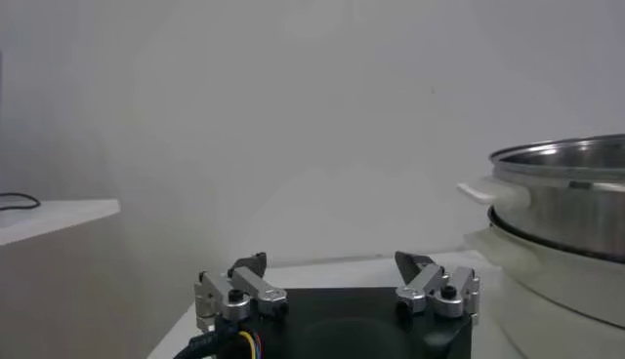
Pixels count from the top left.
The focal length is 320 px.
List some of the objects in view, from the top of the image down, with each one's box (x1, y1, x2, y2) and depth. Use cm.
1. white electric steamer pot: [458, 135, 625, 330]; 27.2 cm
2. white wall shelf: [0, 199, 120, 246]; 40.9 cm

